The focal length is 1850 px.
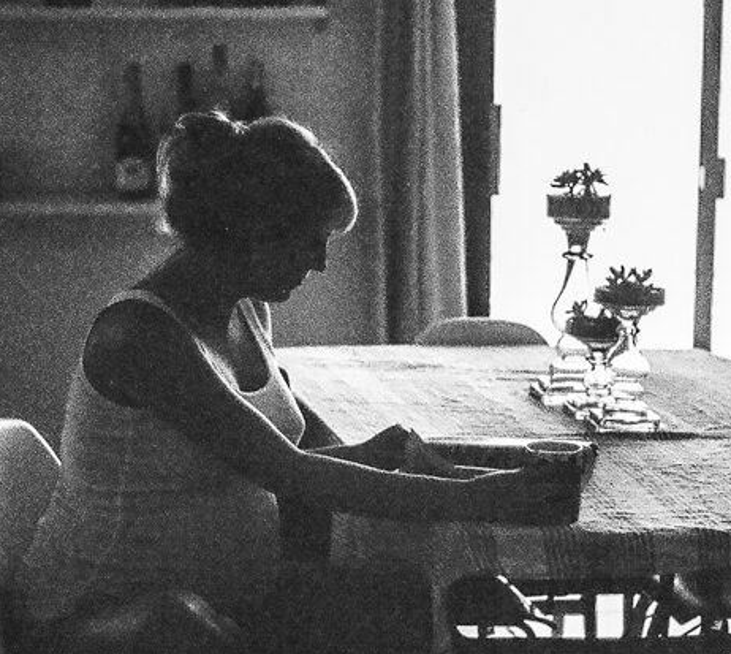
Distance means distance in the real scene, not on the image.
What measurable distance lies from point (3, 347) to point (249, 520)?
106 inches

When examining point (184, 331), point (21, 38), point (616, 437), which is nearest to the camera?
point (184, 331)

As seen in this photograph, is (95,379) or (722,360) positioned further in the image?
(722,360)

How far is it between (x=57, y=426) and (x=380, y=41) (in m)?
1.39

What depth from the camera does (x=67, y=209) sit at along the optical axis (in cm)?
485

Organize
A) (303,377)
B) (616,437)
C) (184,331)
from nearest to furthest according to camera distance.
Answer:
(184,331) → (616,437) → (303,377)

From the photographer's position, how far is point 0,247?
5098mm

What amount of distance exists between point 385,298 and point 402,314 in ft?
0.21

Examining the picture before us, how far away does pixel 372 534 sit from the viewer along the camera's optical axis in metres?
2.54

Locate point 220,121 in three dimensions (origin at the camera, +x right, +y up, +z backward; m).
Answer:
(-0.20, 0.29, -2.57)

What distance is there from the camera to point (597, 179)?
11.2ft

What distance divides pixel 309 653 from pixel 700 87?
3.18 m

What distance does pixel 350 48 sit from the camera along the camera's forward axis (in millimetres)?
5098

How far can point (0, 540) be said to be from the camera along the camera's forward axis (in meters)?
2.61

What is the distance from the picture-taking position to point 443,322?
14.0 ft

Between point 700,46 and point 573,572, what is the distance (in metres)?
3.09

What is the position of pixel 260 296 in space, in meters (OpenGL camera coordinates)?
(-0.15, 0.04, -2.60)

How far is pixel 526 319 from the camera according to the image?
534cm

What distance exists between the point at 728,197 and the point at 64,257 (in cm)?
189

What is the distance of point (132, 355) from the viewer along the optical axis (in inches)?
94.9

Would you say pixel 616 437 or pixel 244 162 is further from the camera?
pixel 616 437

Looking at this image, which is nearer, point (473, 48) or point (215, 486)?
point (215, 486)

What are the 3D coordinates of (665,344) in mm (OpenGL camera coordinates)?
(873, -51, -5376)
